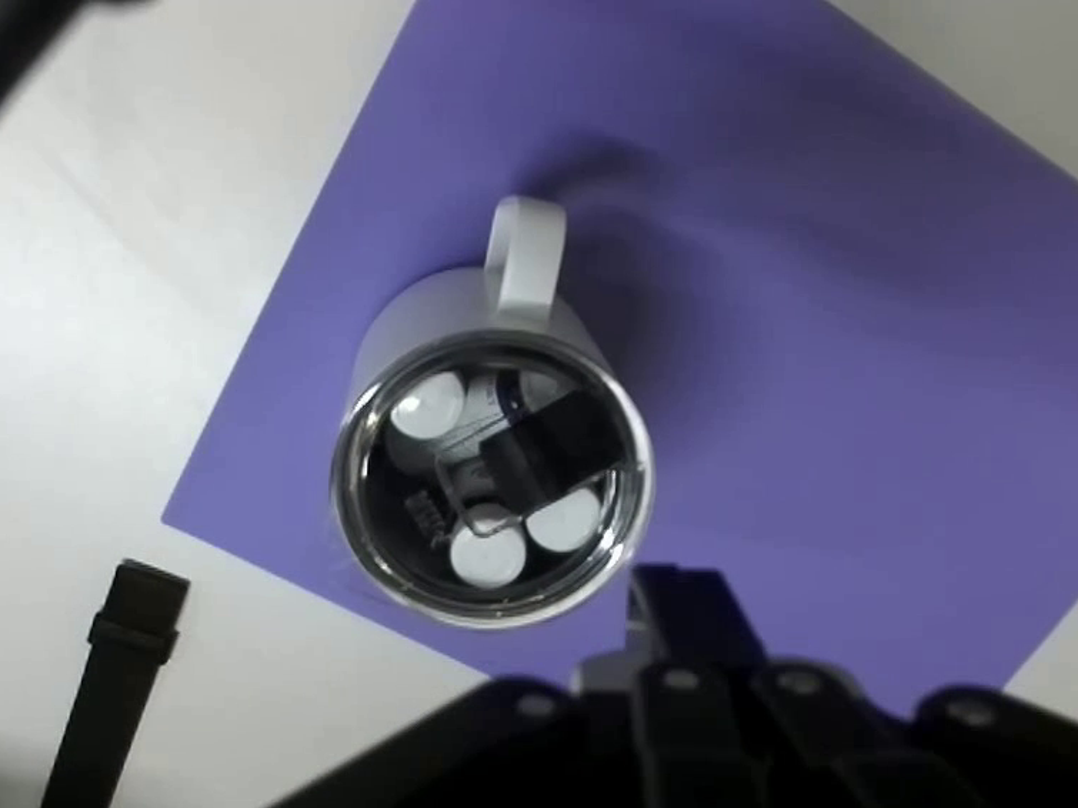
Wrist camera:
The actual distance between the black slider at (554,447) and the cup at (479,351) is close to 3.4cm.
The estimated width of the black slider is 2.3cm.
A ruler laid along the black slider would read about 3.6cm.
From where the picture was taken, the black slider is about 28.3cm away.
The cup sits 27.0cm from the camera.
